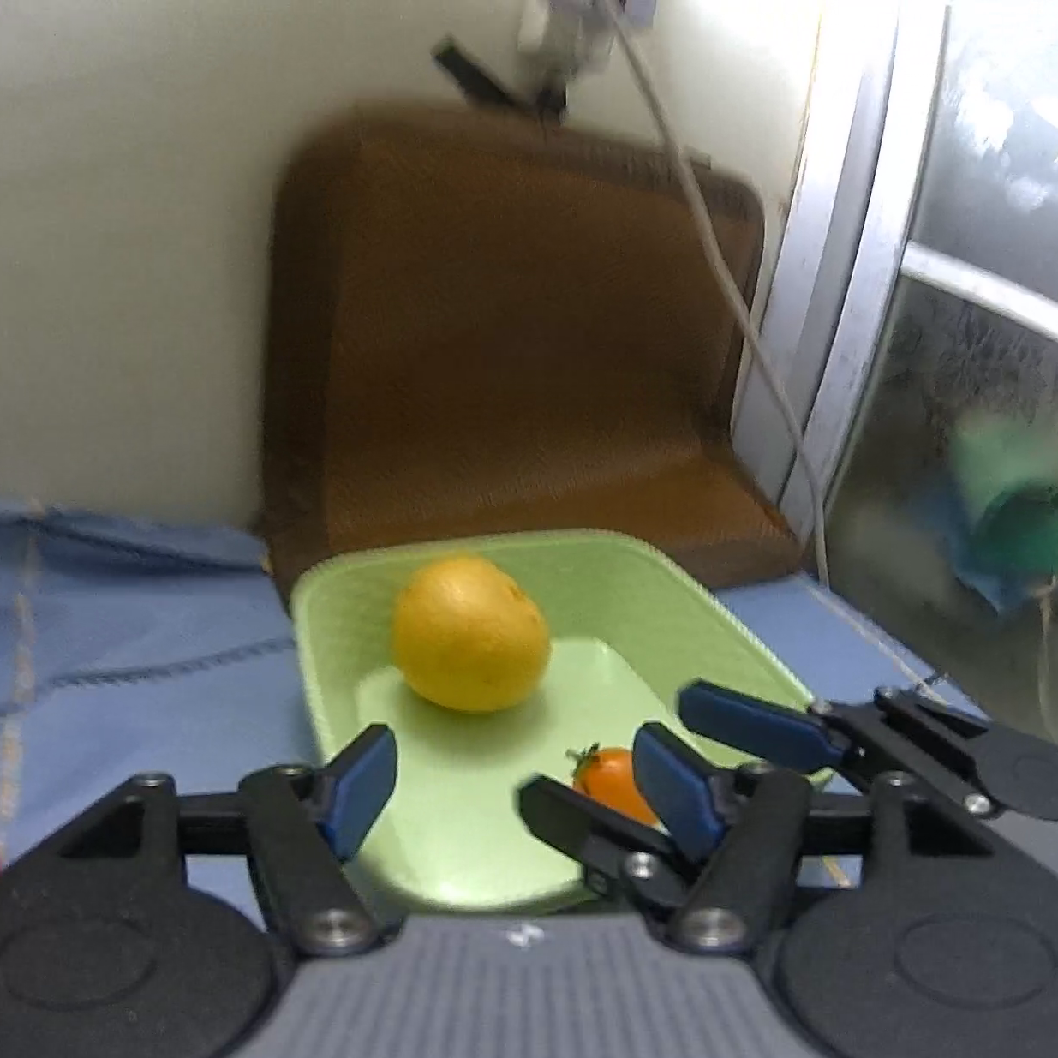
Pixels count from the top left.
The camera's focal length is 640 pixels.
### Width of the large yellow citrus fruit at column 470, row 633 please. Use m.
Best guess: 0.068m.

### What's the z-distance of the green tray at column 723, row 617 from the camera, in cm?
That's 26.9cm.

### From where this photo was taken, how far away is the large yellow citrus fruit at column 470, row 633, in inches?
Somewhere near 9.4in.

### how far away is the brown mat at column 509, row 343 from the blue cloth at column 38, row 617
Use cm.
It comes to 32.1cm.

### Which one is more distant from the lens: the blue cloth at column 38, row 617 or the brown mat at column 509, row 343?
The brown mat is further away.

